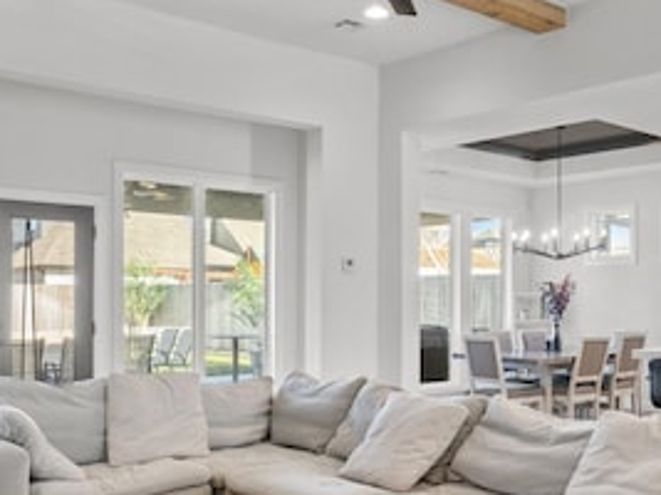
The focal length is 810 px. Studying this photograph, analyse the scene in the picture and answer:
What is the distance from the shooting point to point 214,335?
284 inches

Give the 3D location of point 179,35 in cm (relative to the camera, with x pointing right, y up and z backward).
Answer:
(-101, 145, -599)

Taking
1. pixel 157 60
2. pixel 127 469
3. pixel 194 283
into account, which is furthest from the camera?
pixel 194 283

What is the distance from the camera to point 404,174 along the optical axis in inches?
261

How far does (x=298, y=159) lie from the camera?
7.62 metres

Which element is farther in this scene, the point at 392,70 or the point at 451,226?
the point at 451,226

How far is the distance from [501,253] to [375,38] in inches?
200

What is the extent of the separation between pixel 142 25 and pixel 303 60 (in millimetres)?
1240

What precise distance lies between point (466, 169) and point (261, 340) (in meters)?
3.69

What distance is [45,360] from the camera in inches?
257

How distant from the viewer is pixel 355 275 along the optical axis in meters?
6.65

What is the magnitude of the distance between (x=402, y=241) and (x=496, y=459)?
10.3 feet

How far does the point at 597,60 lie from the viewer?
5027 millimetres

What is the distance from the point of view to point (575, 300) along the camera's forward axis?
998 centimetres

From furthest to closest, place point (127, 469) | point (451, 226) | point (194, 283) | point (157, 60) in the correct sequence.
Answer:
point (451, 226)
point (194, 283)
point (157, 60)
point (127, 469)

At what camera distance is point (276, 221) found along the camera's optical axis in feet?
24.5

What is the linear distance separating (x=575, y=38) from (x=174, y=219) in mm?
3652

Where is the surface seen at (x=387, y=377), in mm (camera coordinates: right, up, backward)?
(483, -1068, -6605)

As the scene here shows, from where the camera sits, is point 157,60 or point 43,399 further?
point 157,60

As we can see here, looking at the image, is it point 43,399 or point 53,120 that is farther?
point 53,120

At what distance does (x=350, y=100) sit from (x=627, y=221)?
14.7 ft

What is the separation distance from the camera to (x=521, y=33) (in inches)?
218

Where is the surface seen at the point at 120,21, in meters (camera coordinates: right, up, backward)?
(-1.34, 1.48, -5.75)
